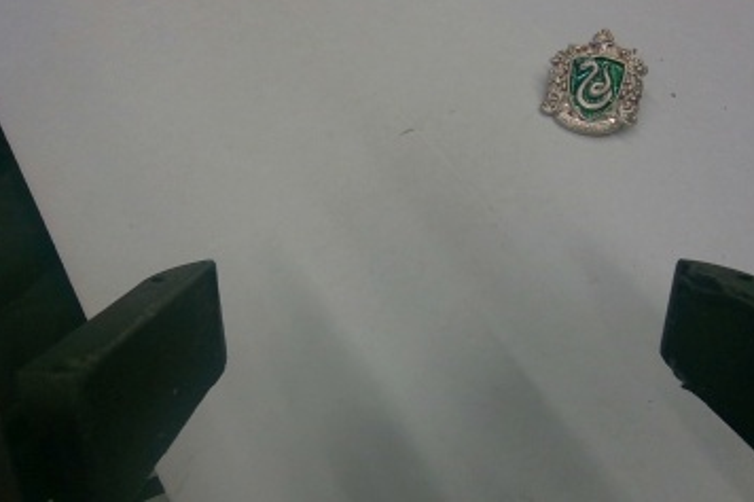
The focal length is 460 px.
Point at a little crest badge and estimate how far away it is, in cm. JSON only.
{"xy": [598, 73], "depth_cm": 16.5}
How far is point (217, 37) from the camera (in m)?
0.190
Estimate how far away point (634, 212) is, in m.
0.153
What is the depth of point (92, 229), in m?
0.150
